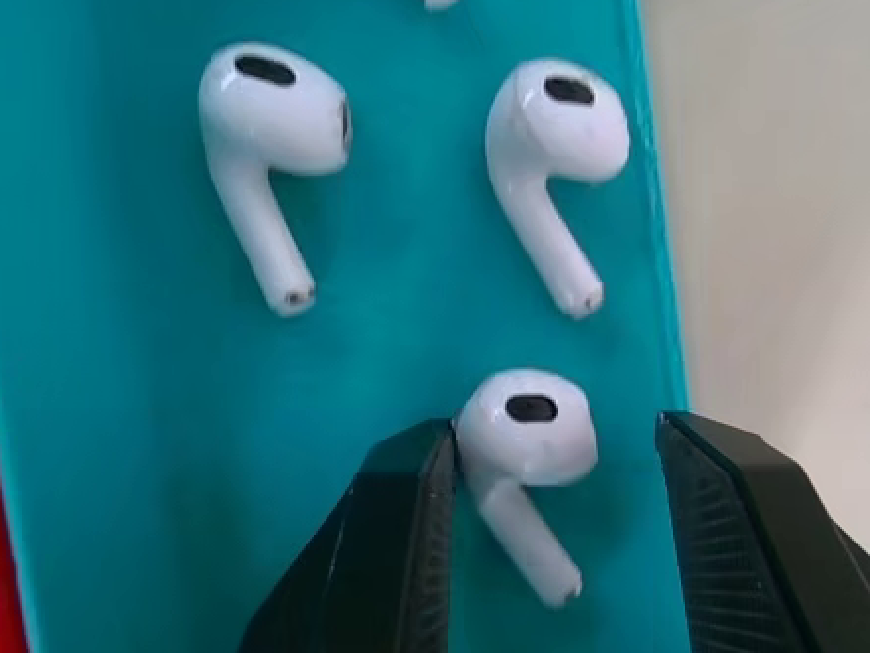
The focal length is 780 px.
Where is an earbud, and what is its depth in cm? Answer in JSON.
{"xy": [275, 111], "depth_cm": 9.4}
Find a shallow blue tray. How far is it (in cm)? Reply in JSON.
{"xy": [182, 431], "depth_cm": 9.9}
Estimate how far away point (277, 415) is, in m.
0.102
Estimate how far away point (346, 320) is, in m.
0.105
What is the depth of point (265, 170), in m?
0.095
